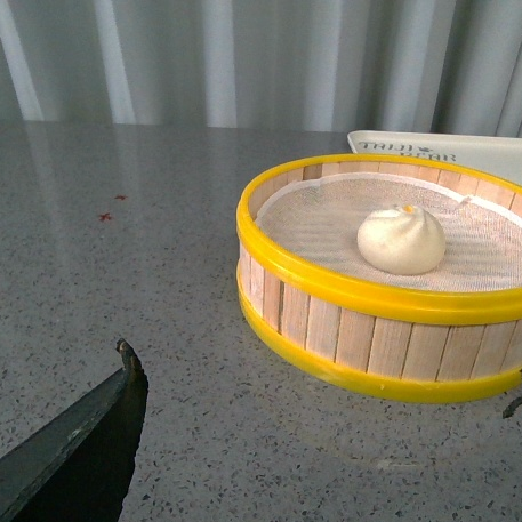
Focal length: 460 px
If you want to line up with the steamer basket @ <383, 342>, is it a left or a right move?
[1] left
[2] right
2
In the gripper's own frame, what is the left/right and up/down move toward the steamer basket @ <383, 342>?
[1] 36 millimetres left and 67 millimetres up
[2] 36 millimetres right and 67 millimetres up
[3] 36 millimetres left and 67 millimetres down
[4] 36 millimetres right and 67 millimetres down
4
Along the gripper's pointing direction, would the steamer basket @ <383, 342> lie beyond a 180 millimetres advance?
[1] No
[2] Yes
1
